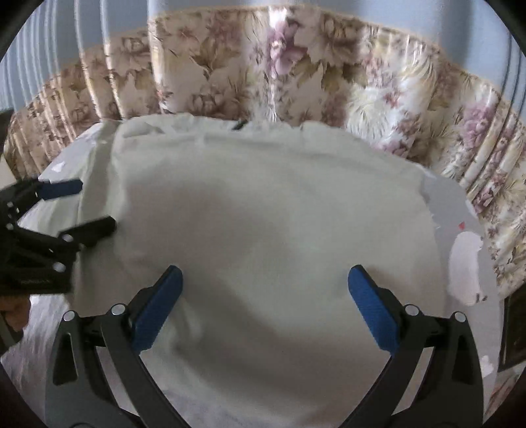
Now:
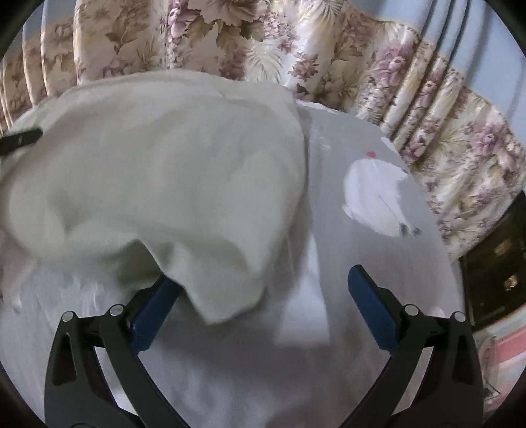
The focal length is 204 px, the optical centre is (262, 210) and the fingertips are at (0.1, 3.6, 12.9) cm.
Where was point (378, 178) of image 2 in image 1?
[465, 252]
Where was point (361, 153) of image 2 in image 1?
[457, 227]
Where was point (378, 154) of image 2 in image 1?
[466, 225]
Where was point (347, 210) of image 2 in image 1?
[448, 288]
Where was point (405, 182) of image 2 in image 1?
[482, 250]
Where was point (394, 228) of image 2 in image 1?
[471, 297]
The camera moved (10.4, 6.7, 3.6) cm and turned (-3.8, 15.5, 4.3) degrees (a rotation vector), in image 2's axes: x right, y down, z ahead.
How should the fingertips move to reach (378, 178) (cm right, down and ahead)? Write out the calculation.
In image 1: (465, 252)
Lens distortion: too large to triangulate
Depth ≈ 21.9 cm
Right of the camera ≈ 14.2 cm
Down from the camera ≈ -3.9 cm
From the fingertips = (right, down, depth) - fingertips = (14.2, -3.9, 21.9) - (0.1, 3.6, 12.9) = (14.1, -7.5, 9.0) cm
Would closing now pinch that exact spot? no
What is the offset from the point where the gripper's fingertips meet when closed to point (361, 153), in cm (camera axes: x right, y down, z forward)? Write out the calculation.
In image 1: (457, 227)
Lens distortion: too large to triangulate
Depth ≈ 24.5 cm
Right of the camera ≈ 13.4 cm
Down from the camera ≈ -7.6 cm
From the fingertips = (right, down, depth) - fingertips = (13.4, -7.6, 24.5) - (0.1, 3.6, 12.9) = (13.3, -11.2, 11.6) cm
Would closing now pinch that exact spot? no
